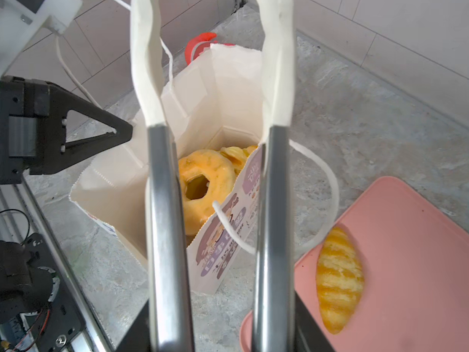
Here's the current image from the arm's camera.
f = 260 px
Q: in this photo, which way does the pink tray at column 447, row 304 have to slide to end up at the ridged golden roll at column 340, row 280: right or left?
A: left
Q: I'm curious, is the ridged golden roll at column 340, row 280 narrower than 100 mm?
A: yes
